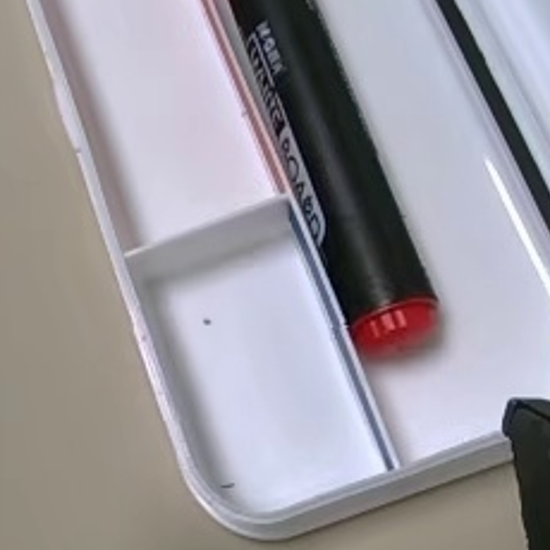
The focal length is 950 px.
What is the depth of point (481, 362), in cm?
19.1
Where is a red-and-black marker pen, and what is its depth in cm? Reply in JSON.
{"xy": [328, 154], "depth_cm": 19.2}
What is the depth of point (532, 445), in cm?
11.8
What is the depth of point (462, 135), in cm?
20.5
